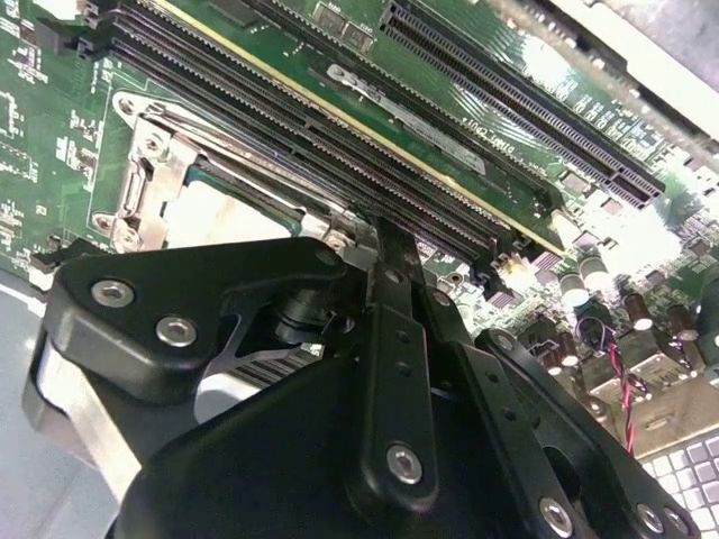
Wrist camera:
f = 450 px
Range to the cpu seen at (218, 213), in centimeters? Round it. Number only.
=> 16
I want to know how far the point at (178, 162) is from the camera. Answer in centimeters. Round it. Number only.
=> 15
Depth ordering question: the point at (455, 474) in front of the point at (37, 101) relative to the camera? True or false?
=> true
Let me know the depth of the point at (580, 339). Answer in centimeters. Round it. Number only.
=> 18
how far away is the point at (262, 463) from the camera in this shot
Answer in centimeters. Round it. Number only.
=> 6
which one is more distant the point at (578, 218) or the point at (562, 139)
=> point at (578, 218)
